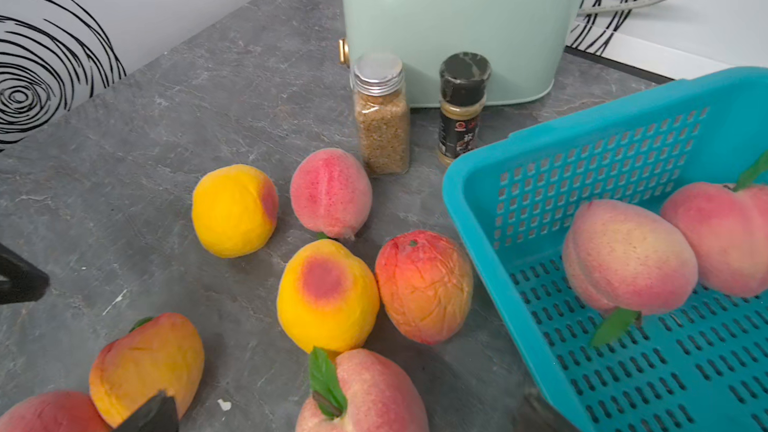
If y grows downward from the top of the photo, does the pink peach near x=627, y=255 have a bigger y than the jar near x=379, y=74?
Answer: Yes
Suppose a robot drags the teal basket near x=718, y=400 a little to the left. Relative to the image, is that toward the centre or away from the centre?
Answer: Toward the centre
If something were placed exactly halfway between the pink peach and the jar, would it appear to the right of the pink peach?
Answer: No
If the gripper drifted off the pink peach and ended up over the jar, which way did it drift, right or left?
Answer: Left
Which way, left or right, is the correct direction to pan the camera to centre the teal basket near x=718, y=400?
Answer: Right
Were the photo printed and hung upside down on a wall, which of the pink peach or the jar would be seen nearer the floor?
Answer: The jar
